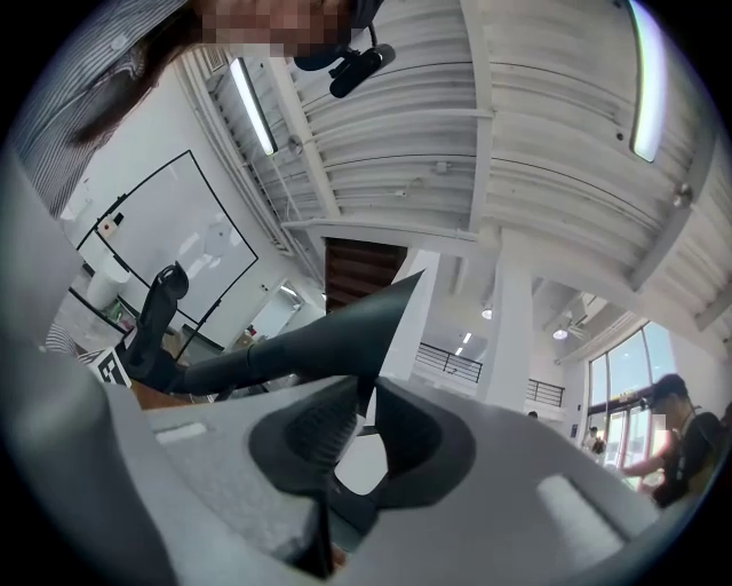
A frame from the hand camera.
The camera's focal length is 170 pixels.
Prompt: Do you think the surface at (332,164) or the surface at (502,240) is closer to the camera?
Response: surface at (502,240)

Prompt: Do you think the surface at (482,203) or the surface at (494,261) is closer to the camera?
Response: surface at (482,203)

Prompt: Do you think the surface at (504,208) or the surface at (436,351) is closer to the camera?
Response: surface at (504,208)

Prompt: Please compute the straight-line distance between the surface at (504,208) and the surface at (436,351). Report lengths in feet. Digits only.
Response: 20

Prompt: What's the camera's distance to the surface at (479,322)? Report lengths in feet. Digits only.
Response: 19

